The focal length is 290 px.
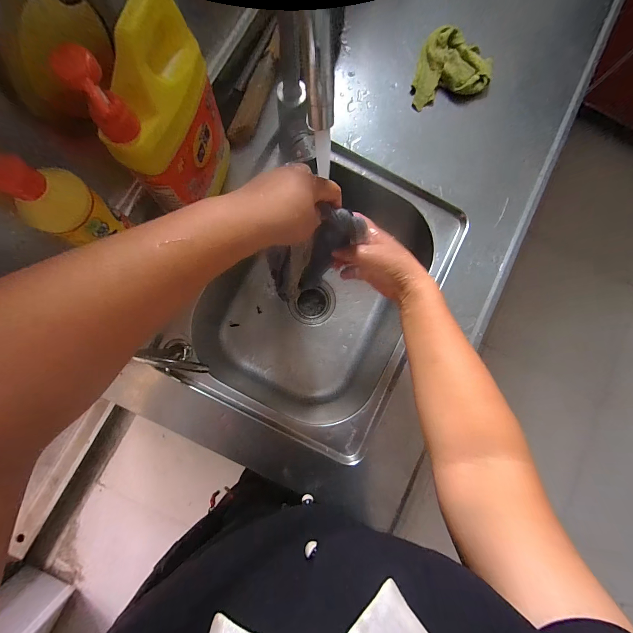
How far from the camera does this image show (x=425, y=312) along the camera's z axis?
13.32 inches

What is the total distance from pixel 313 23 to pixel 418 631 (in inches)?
14.95

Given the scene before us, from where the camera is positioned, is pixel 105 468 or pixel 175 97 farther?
pixel 105 468

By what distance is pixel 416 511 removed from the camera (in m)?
0.43

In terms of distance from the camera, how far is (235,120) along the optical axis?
47.0cm

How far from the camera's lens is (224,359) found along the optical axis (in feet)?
1.98

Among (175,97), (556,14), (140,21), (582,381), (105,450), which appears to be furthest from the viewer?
(582,381)

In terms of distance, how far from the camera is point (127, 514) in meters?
1.11

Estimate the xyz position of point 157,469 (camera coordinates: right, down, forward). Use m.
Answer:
(-0.621, 0.600, 1.136)

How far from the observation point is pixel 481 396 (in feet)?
0.95

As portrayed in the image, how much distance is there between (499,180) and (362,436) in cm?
51.6

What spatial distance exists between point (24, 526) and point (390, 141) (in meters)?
1.64

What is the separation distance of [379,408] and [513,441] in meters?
0.22

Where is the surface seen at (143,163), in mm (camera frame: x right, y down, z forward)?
(-173, -154, 291)

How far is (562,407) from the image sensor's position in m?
1.51

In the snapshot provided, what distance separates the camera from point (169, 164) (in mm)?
317

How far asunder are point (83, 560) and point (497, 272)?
1.61 m

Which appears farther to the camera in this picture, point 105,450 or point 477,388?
point 105,450

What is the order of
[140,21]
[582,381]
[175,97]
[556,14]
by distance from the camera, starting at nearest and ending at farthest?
[140,21] < [175,97] < [556,14] < [582,381]

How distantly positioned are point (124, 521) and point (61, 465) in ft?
1.03

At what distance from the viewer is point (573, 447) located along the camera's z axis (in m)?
1.50

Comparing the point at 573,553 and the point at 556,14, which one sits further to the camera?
the point at 556,14

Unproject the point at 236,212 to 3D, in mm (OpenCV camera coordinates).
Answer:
(-57, -73, 204)
